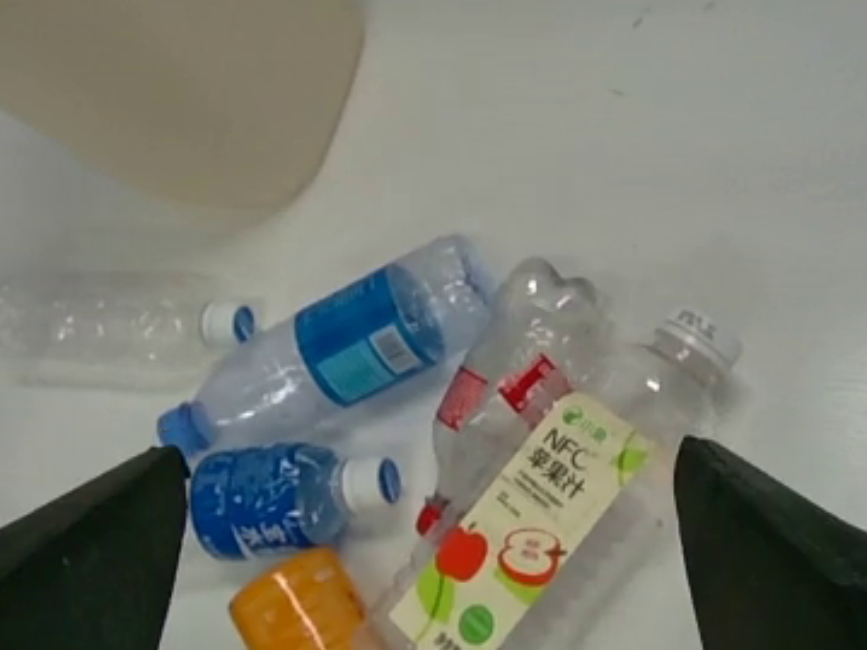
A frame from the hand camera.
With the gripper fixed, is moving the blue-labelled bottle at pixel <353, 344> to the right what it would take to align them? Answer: Yes.
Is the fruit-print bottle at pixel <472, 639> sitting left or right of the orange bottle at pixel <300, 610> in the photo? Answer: right
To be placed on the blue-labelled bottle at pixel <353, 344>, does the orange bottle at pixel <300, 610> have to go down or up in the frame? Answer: up
